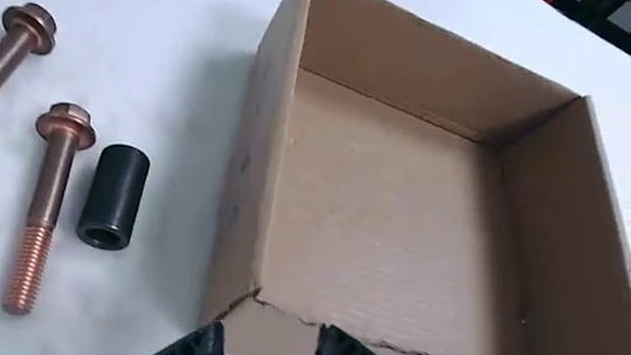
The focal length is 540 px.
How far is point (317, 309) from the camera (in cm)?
19.8
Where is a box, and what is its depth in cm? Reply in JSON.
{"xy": [257, 204], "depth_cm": 16.1}
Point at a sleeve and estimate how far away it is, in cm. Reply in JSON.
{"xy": [114, 197], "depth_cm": 17.5}
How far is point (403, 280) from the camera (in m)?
0.218
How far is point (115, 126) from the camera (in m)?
0.199
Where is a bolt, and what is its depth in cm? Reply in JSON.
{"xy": [39, 209], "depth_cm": 16.9}
